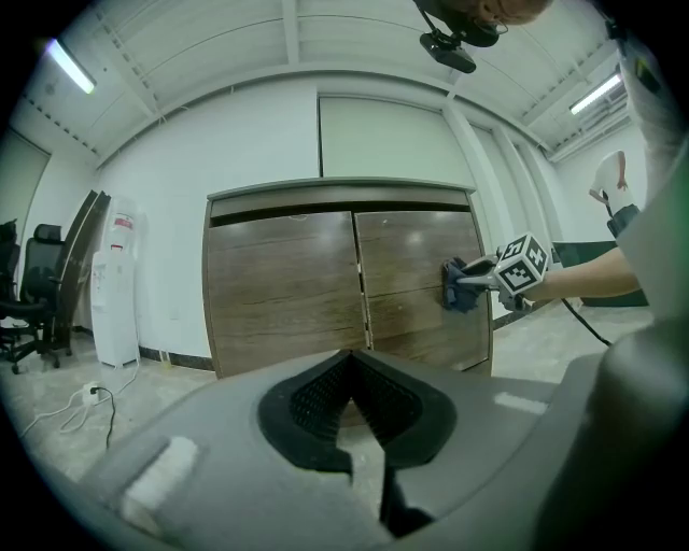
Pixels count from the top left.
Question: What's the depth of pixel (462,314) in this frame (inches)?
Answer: 14.4in

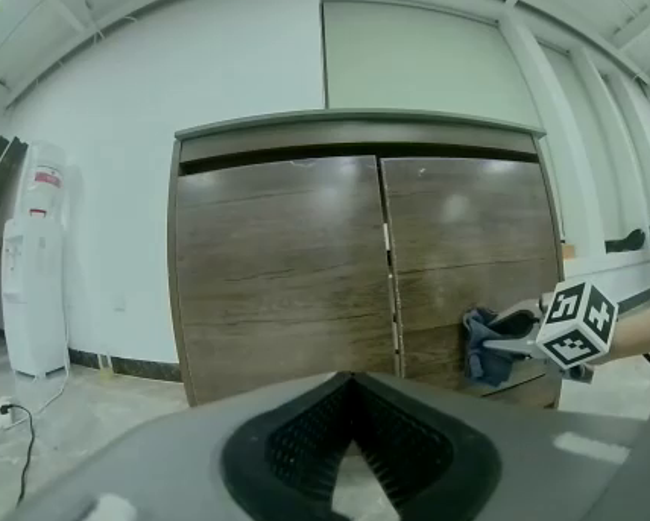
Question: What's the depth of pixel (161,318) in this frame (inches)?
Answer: 35.8in

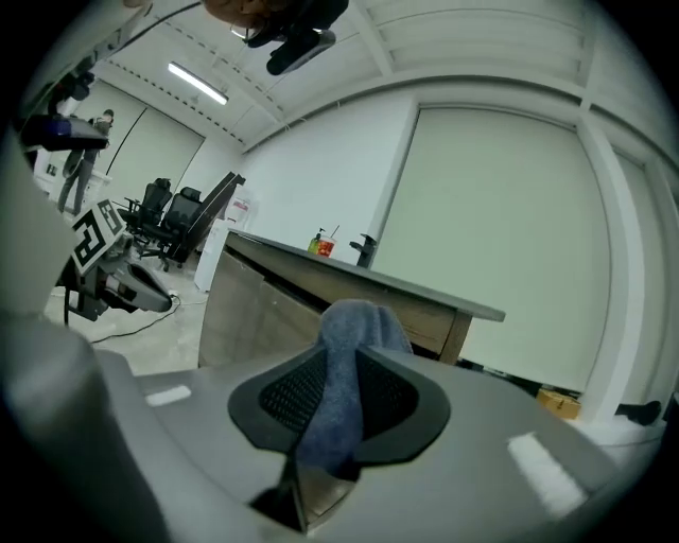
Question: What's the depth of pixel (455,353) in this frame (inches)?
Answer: 5.7in

